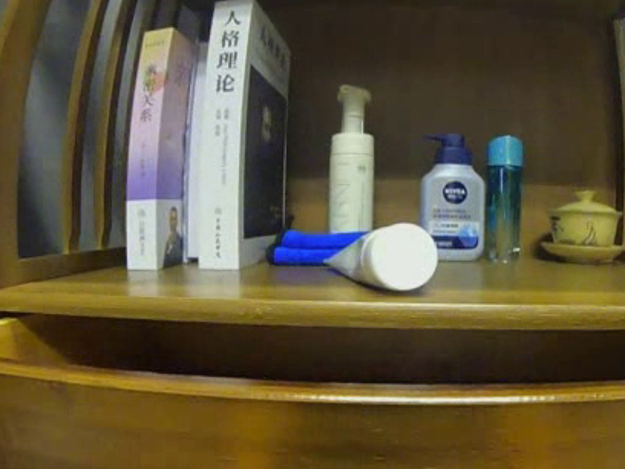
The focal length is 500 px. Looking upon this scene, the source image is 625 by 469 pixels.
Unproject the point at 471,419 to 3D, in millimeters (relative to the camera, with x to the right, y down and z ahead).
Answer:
(43, 59, 126)

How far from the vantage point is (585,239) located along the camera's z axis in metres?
0.444

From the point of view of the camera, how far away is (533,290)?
0.907ft

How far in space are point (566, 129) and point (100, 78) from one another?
1.689 feet

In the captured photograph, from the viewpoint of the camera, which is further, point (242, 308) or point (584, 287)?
point (584, 287)

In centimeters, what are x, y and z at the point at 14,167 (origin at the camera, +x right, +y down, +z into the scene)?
(-20.7, -6.1, 30.2)

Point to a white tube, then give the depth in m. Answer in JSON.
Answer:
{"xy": [386, 258], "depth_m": 0.254}

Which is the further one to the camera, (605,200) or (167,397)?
(605,200)

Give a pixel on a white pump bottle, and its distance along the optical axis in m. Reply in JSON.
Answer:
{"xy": [351, 163], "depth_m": 0.481}

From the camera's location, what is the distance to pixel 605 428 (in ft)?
0.389

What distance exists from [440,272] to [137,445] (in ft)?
0.911

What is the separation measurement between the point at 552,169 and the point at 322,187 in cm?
27.3

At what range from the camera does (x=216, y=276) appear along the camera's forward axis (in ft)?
1.142

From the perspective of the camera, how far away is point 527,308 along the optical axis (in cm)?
22.4

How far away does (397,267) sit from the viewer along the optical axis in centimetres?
25.3

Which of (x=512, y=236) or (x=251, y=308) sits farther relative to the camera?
(x=512, y=236)

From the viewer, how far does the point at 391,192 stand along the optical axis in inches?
22.70

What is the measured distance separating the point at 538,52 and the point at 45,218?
0.818m

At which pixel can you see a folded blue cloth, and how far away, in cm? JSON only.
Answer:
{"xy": [310, 242], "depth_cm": 42.2}

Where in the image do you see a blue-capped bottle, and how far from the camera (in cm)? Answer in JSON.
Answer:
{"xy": [454, 201], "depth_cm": 45.4}

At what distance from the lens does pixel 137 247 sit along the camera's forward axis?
399 millimetres

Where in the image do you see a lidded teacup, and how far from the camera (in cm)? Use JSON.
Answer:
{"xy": [585, 224], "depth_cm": 44.2}
